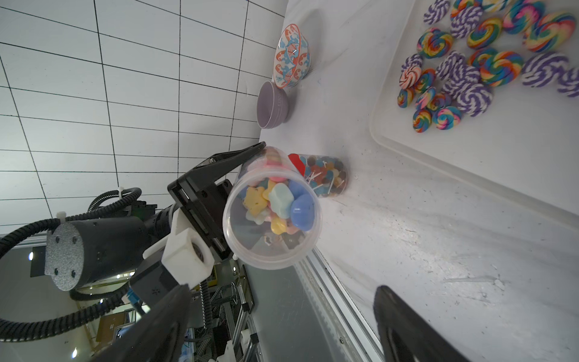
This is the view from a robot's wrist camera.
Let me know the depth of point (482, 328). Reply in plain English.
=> Along the camera's viewing axis, point (482, 328) is 21.1 centimetres out.
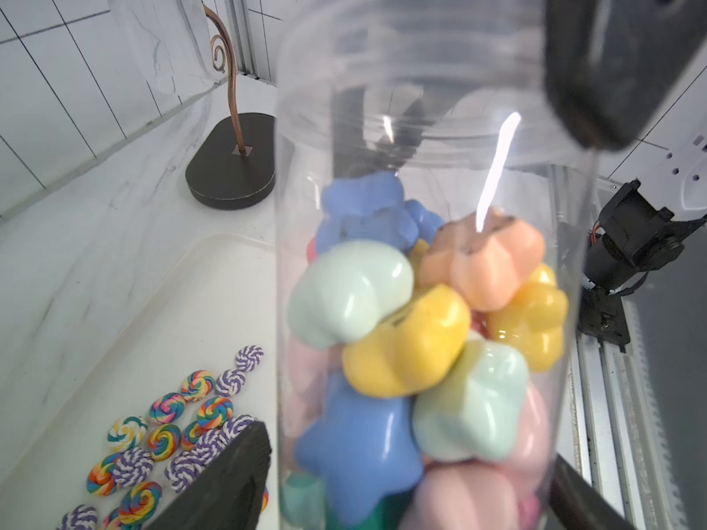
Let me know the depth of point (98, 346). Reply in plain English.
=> Along the camera's viewing axis, point (98, 346) is 31.2 centimetres out.
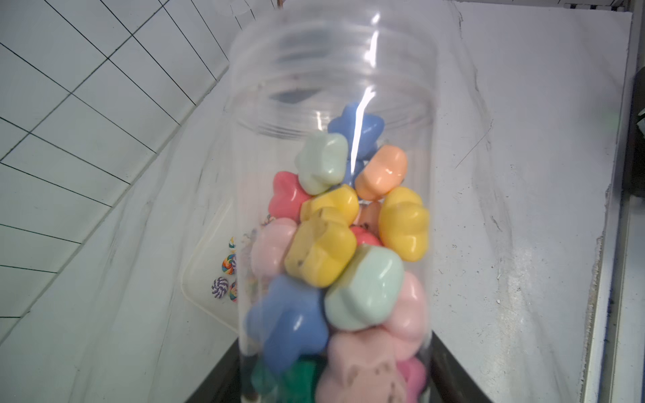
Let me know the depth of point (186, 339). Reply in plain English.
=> Along the camera's viewing axis, point (186, 339) is 29.5 centimetres out.
